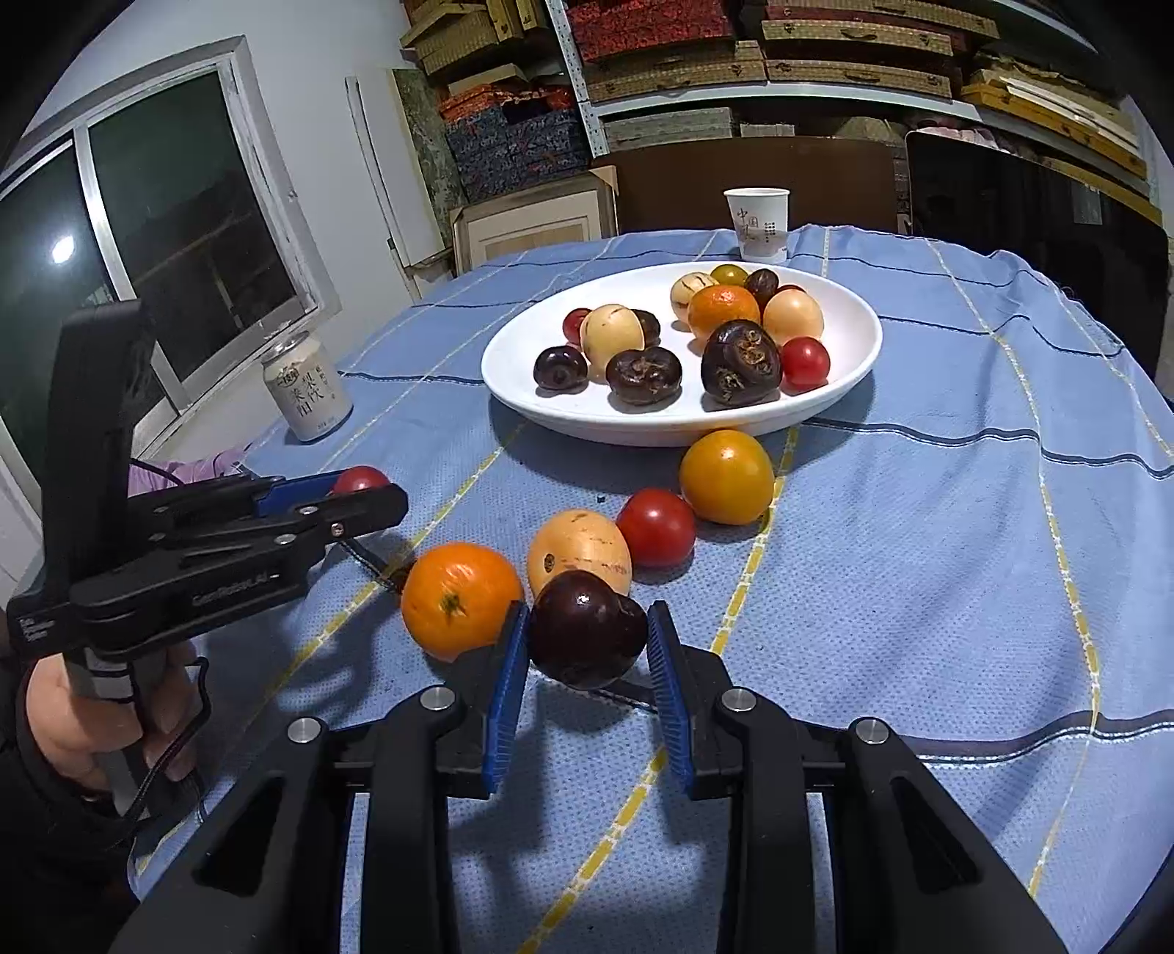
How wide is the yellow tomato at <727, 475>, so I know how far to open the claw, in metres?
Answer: 0.037 m.
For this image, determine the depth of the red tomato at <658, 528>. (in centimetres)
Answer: 16.2 cm.
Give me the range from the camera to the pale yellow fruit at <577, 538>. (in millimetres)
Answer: 150 mm.
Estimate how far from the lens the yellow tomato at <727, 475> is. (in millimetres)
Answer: 164 mm.
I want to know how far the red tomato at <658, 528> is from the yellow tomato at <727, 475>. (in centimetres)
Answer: 3.3 cm.
